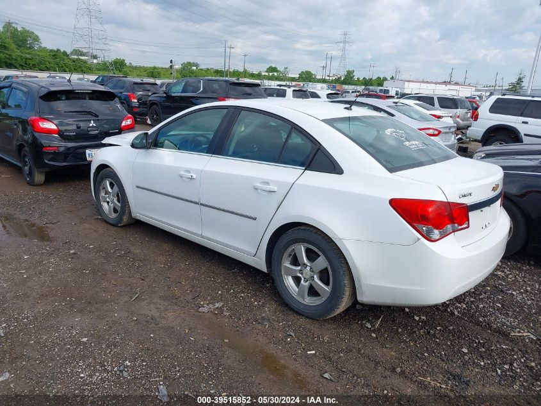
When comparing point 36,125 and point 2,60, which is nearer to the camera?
point 36,125

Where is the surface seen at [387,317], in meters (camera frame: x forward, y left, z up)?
(3.33, -0.95, -0.93)

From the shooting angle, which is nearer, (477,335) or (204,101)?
(477,335)

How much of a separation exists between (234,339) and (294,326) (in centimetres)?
48

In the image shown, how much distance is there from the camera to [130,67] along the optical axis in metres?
68.8

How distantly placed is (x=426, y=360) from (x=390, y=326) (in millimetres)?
433

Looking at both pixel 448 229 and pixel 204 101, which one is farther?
pixel 204 101

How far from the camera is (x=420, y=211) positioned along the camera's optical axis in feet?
8.58

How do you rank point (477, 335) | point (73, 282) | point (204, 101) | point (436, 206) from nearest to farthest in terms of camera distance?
point (436, 206) < point (477, 335) < point (73, 282) < point (204, 101)

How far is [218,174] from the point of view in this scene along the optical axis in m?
3.66

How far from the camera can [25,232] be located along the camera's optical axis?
16.1 feet

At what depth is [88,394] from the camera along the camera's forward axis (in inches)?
95.8

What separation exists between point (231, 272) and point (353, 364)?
5.32 ft

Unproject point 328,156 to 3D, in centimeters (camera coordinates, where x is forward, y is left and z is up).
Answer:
(310, -44, 35)

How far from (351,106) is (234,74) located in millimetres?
70838

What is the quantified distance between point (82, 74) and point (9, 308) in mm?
43766

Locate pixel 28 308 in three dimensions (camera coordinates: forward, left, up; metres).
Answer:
(3.30, 1.95, -0.85)

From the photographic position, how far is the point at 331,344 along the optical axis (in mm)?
2963

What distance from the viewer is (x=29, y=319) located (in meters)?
3.15

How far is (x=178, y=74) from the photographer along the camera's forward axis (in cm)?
6731

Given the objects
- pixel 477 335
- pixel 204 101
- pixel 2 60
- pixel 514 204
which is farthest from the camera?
pixel 2 60

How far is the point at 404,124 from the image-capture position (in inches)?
158

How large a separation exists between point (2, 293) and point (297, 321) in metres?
2.53
